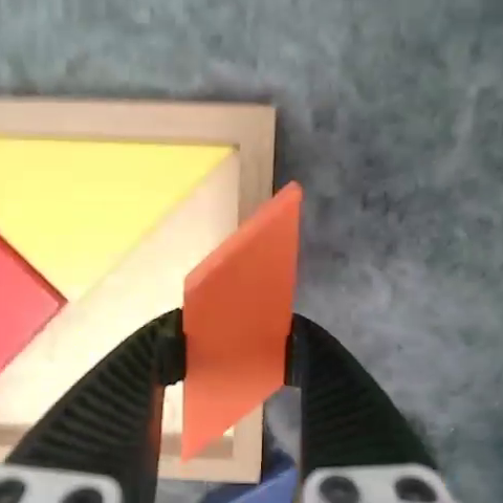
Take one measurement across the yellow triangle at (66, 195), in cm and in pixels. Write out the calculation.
Real size ≈ 4.8 cm
Edges: (63, 294), (68, 138)
Size in the image = √((68 − 63)² + (294 − 138)²) = 156 px
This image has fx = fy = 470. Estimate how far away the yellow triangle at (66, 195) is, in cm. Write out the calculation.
Distance from the camera = focal length × real size / size in the image = 470 × 4.8 / 156 = 14.5 cm
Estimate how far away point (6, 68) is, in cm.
14.0
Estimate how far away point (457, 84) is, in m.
0.134
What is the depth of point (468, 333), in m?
0.151
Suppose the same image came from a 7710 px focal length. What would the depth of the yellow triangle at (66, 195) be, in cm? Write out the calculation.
Distance from the camera = focal length × real size / size in the image = 7710 × 4.8 / 156 = 237.2 cm
